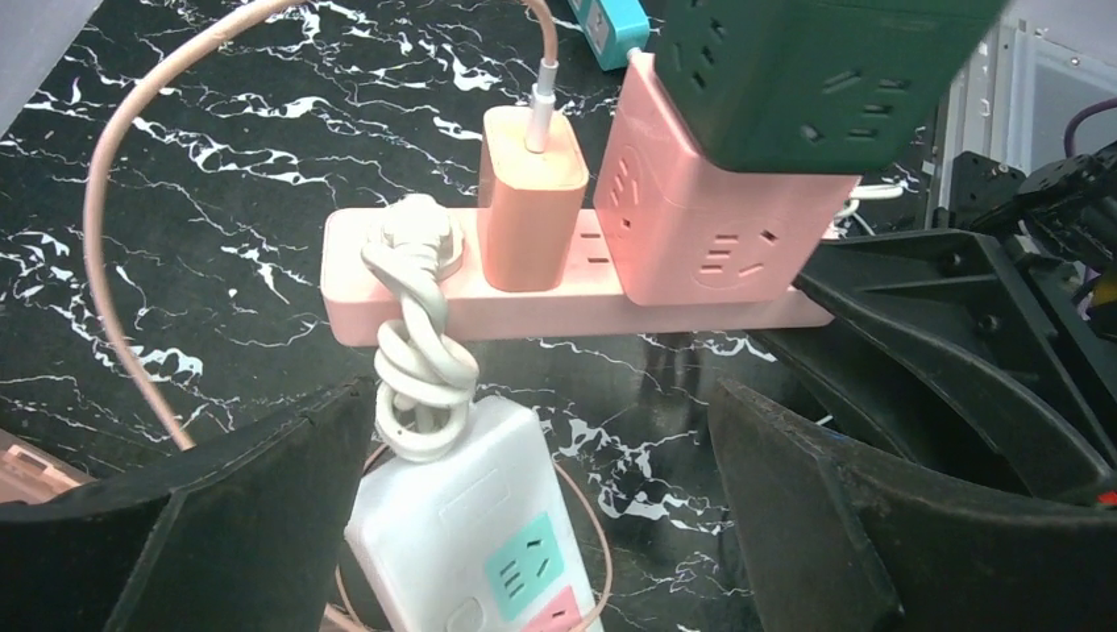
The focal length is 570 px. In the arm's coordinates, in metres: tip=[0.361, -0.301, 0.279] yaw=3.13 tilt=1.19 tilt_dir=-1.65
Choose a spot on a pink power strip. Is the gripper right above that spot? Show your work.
Pink power strip: pixel (588, 308)
Where the gripper would land: (513, 419)
Error right in the picture ≈ 0.021 m
Error up in the picture ≈ 0.033 m
Picture right, in the arm's axes = (cos(yaw), sin(yaw)) = (cos(3.13), sin(3.13)) = (-1.000, 0.012)
Picture up, in the arm's axes = (-sin(yaw), cos(yaw)) = (-0.012, -1.000)
Move = error right * picture right + error up * picture up = 0.021 * (-1.000, 0.012) + 0.033 * (-0.012, -1.000) = (-0.021, -0.033) m
Goal = tip + move = (0.361, -0.301) + (-0.021, -0.033) = (0.340, -0.334) m
Length of the move = sqrt((-0.021)^2 + (-0.033)^2) = 0.039 m
Lined up (within 0.02 m)? 0.039 >= 0.02, so no
